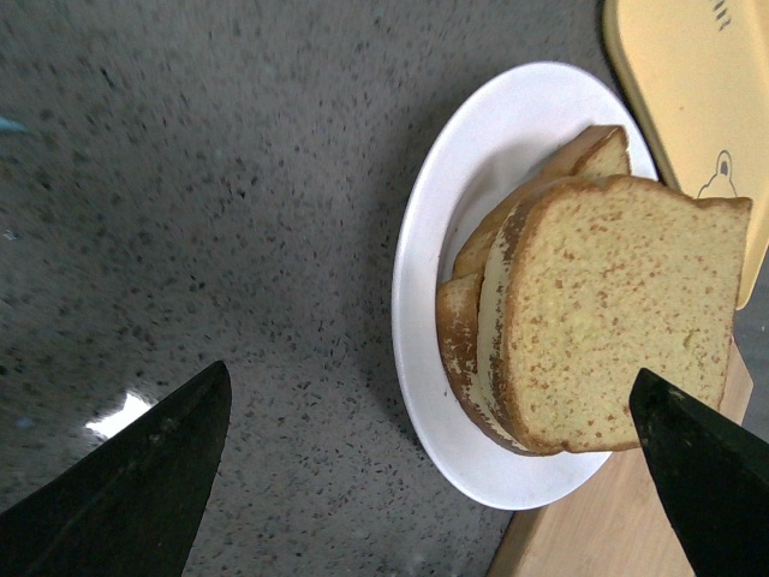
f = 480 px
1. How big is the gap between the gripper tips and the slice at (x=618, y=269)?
I'd put it at 11.2 cm.
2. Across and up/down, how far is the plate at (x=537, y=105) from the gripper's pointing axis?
The gripper should go 5.4 cm to the right and 3.6 cm up.
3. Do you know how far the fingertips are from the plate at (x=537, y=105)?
It's 14.9 cm.
